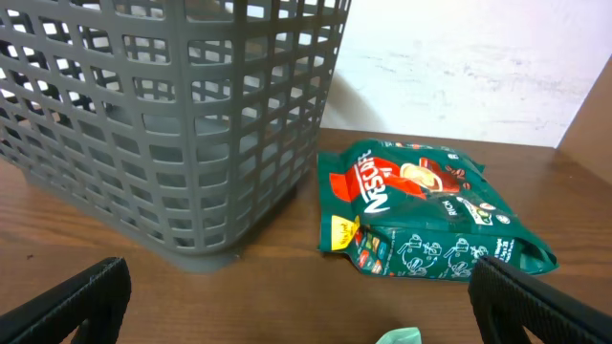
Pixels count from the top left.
| farther object (the surface at [320, 170] | the surface at [182, 33]) | The surface at [320, 170] |
| the surface at [419, 212] z-depth | 299 mm |
| the surface at [56, 46] depth (from camera) | 183 mm |
| camera-to-surface at [22, 48] distance | 203 mm |
| camera-to-surface at [27, 148] distance | 304 mm |
